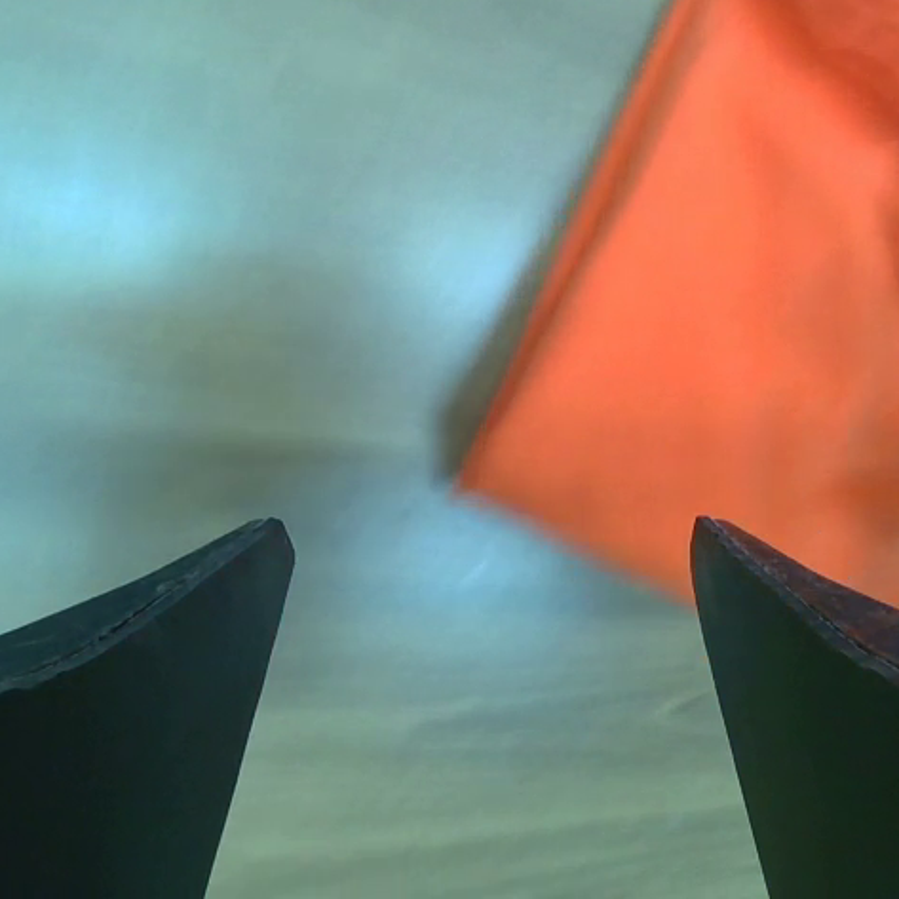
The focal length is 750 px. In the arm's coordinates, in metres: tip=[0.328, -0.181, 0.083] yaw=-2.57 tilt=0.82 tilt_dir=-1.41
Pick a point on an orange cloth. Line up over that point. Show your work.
Orange cloth: at (820, 280)
Spot straight below the gripper: (405, 477)
Gap right in the image ≈ 0.143 m
Gap up in the image ≈ 0.056 m
Image right, in the arm's axes = (cos(yaw), sin(yaw)) = (cos(-2.57), sin(-2.57)) = (-0.841, -0.541)
Image up, in the arm's axes = (-sin(yaw), cos(yaw)) = (0.541, -0.841)
Move = gap right × image right + gap up × image up = 0.143 × (-0.841, -0.541) + 0.056 × (0.541, -0.841) = (-0.090, -0.124) m
Goal = tip + move = (0.328, -0.181) + (-0.090, -0.124) = (0.238, -0.305) m
Distance to move = √((-0.090)² + (-0.124)²) = 0.153 m
Lined up before moving (within 0.02 m)? 0.153 ≥ 0.02, so no
